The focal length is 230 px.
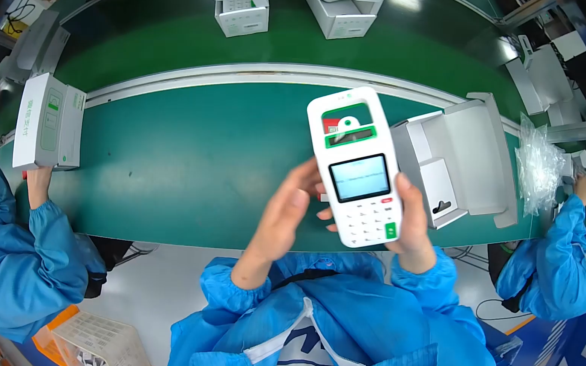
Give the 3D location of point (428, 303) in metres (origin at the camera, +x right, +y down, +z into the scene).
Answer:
(0.202, 0.172, 0.265)

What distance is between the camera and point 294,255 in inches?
18.20

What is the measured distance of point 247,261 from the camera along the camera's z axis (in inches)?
11.09

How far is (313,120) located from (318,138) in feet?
0.076

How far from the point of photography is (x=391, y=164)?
0.685 ft

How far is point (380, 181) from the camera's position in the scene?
218 millimetres

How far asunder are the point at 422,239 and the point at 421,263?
0.048m

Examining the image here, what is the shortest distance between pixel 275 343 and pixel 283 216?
13.1 centimetres

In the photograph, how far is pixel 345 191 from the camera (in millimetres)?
231

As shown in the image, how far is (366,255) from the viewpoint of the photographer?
0.478 metres

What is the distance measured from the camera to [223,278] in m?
0.315

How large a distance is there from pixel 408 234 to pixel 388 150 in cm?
9.6

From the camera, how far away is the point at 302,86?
1.304ft

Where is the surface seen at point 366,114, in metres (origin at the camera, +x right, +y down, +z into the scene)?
(0.079, -0.075, 0.235)

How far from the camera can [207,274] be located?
0.318 m

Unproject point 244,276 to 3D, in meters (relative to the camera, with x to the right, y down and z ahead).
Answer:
(-0.064, 0.123, 0.285)
